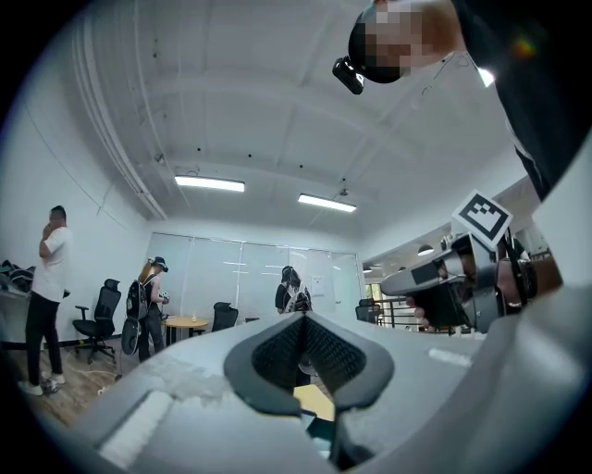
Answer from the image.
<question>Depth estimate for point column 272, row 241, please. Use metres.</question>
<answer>about 3.04 m</answer>
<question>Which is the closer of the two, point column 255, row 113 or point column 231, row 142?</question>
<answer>point column 255, row 113</answer>
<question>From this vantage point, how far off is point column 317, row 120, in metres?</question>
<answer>about 1.80 m</answer>
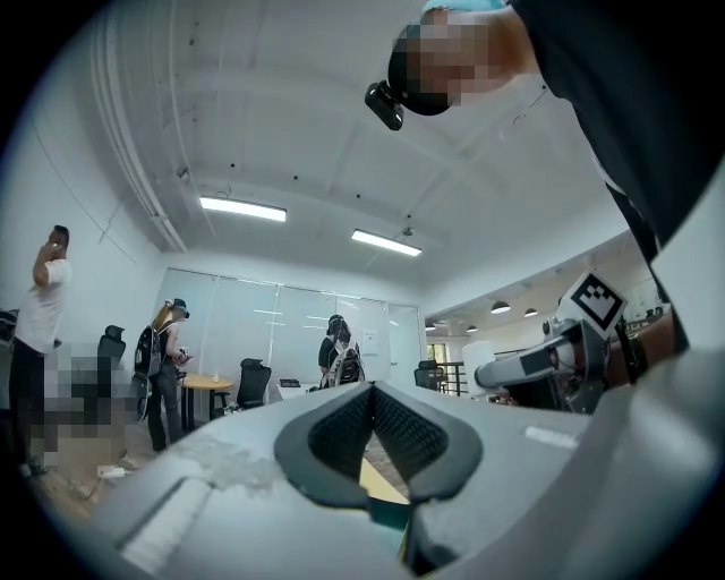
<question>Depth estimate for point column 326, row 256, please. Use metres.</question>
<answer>about 3.23 m</answer>
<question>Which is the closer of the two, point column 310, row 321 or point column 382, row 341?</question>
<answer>point column 310, row 321</answer>
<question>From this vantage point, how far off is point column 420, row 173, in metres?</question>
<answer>about 2.19 m</answer>
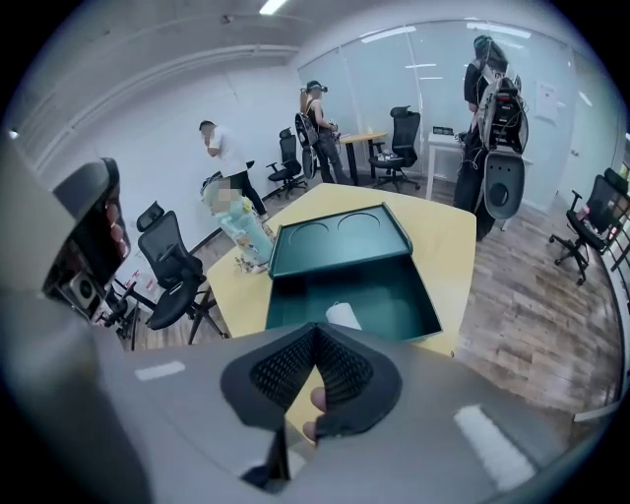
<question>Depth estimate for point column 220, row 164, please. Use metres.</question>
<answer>about 1.49 m</answer>
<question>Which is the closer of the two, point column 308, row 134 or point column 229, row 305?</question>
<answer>point column 229, row 305</answer>
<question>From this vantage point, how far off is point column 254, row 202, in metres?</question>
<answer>about 1.98 m</answer>
